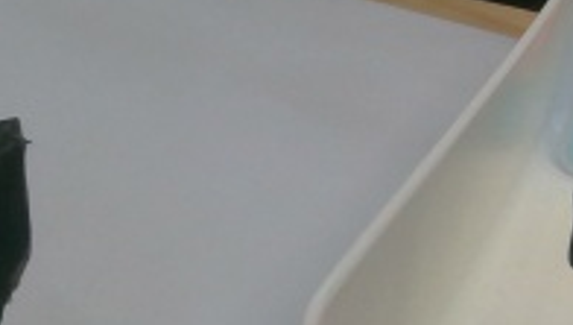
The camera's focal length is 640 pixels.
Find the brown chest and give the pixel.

This photo doesn't show any brown chest.

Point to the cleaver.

There isn't a cleaver in this view.

Distance of the spot at pixel column 171, row 103 from the lens? Answer in a sentence.

The spot at pixel column 171, row 103 lies at roughly 13.5 inches from the camera.

Could you check which is nearer to the camera, the tray at column 378, row 308 or the spot at pixel column 33, row 142? Answer in a sentence.

Of the two, the tray at column 378, row 308 and the spot at pixel column 33, row 142, the one nearest the camera is the tray at column 378, row 308.

